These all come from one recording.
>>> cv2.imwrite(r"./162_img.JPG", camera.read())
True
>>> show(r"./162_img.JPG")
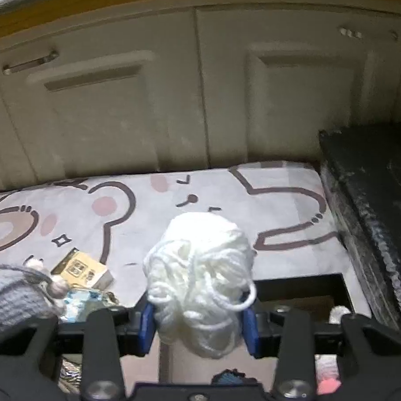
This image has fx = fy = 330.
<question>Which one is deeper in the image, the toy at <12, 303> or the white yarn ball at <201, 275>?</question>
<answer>toy</answer>
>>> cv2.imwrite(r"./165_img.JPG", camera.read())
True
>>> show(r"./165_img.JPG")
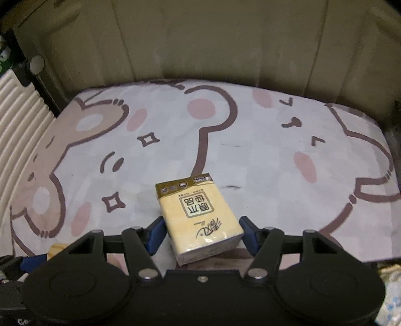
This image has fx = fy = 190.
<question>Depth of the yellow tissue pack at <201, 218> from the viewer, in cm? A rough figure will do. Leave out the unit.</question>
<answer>13</answer>
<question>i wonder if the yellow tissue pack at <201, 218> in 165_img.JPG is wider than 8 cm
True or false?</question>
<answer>false</answer>
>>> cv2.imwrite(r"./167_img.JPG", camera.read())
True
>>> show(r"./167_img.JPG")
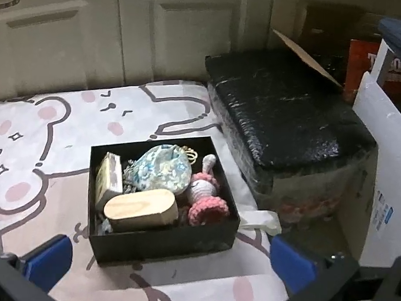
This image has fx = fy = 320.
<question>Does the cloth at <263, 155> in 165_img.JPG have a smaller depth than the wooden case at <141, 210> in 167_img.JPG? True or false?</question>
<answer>true</answer>
